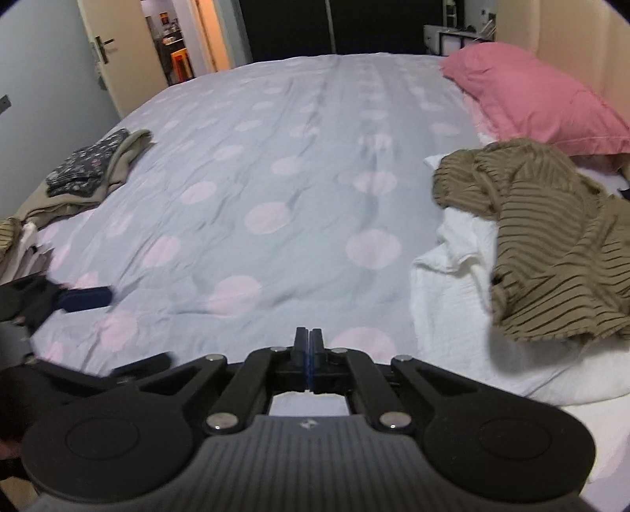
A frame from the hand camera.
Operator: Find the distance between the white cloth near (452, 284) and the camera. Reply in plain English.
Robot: Around 34.4 centimetres.
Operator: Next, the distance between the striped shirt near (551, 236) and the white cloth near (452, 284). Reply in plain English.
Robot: Just about 14.7 centimetres.
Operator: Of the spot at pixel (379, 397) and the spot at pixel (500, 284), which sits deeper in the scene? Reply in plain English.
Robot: The spot at pixel (500, 284) is farther.
